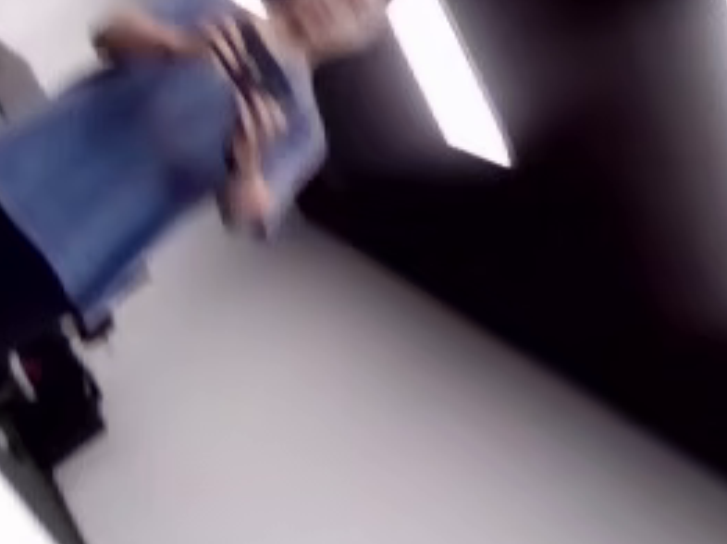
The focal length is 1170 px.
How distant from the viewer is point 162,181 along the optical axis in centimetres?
196.8

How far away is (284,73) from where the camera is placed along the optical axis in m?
1.904

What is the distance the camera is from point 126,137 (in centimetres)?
194.2

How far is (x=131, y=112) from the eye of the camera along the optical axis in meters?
1.944

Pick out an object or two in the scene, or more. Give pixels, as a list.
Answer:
- person [129, 162]
